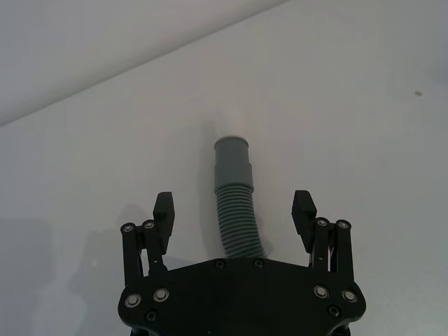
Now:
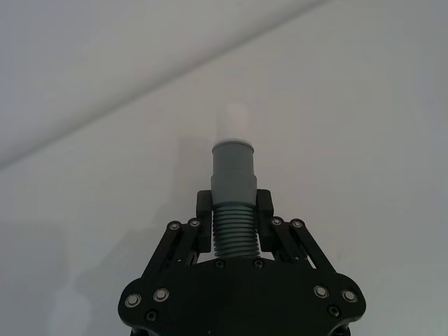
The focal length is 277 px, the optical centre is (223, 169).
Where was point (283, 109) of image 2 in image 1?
[260, 86]
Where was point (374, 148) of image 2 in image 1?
[340, 124]
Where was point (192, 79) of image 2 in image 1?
[178, 55]
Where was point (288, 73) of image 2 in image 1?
[267, 54]
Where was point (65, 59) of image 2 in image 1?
[57, 26]
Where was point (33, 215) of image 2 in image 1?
[23, 170]
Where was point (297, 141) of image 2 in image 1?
[271, 114]
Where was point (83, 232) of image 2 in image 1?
[69, 186]
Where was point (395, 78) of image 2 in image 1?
[365, 64]
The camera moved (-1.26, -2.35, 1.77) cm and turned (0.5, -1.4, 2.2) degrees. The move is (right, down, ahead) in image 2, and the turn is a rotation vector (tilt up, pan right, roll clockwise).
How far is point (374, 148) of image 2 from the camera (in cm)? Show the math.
In image 1: (340, 124)
Lens distortion: small
Corrected for the turn = (340, 124) rotated by (-0.5, 1.4, -2.2) degrees = (346, 121)
Parallax in x = 346 - 374 = -28 px
Pixels from centre = 346 - 223 = 123 px
Depth = (focal length * move right - pixels from centre * move ahead) / parallax = (277 * (-1.26) - 123 * 1.77) / (-28) = (-349.02 - 217.71) / (-28) = -566.73 / (-28) = 20.2 cm
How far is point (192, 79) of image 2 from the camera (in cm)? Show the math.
In image 1: (178, 55)
Lens distortion: small
Corrected for the turn = (178, 55) rotated by (-0.5, 1.4, -2.2) degrees = (181, 60)
Parallax in y = 60 - 79 = -19 px
Pixels from centre = 60 - 169 = -109 px
Depth = (focal length * move down - pixels from centre * move ahead) / parallax = (277 * (-2.35) - (-109) * 1.77) / (-19) = (-650.95 - (-192.93)) / (-19) = -458.02 / (-19) = 24.1 cm
